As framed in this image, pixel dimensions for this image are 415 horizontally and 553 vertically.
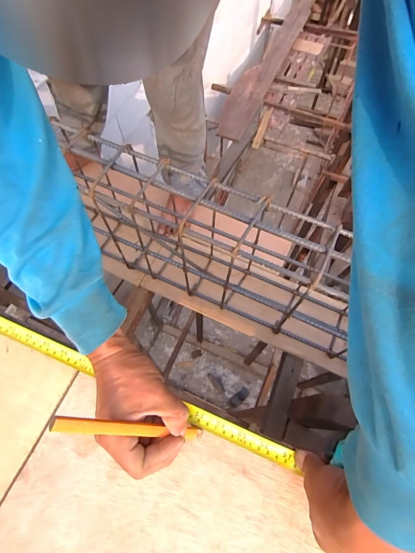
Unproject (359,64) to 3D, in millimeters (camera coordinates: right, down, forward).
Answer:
(77, -108, 149)

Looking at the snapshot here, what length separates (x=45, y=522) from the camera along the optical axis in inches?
11.44

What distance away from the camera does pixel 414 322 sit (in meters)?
0.130

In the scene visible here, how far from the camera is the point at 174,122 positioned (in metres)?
0.572

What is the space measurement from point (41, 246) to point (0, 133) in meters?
0.099

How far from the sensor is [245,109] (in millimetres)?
2534

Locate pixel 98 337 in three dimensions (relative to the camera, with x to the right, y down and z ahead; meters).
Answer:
(-0.106, 0.059, 0.284)

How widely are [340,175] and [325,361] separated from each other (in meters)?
1.786

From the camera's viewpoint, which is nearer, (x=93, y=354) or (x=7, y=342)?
(x=93, y=354)

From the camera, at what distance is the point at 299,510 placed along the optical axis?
0.295 m

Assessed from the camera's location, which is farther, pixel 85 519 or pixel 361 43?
pixel 85 519

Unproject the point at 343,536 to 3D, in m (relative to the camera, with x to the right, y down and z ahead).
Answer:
(0.086, 0.164, 0.185)

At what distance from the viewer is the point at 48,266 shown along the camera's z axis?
0.269m

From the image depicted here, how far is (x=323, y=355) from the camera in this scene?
78.0 centimetres

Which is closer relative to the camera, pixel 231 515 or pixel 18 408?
pixel 231 515

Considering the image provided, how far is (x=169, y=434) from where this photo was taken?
28.7 cm

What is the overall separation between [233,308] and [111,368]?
57.2 cm

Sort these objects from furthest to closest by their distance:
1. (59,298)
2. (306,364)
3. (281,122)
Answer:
(281,122) → (306,364) → (59,298)

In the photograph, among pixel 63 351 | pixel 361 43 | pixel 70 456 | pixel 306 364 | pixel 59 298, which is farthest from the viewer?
pixel 306 364

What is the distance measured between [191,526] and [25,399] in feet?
0.738

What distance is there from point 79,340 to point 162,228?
2.233ft

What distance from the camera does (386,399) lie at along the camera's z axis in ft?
0.454

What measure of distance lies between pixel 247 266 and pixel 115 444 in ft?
2.142
